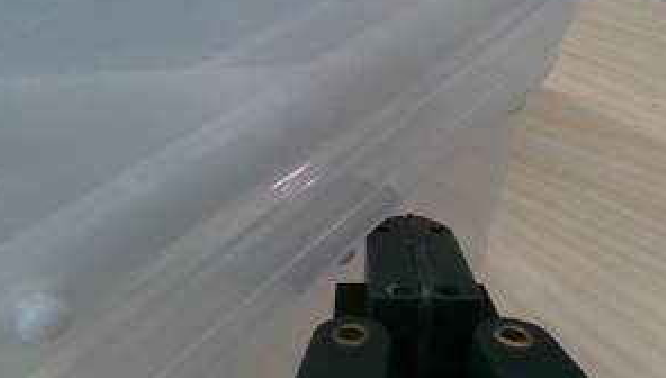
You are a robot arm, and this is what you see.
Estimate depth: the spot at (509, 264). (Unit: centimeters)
18.4 centimeters

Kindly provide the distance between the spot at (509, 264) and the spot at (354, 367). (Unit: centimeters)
13.8 centimeters

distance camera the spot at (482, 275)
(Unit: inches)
7.2 inches

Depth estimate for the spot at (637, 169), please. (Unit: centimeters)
20.9 centimeters

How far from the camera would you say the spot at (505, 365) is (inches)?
2.5 inches

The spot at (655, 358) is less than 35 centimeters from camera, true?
Yes

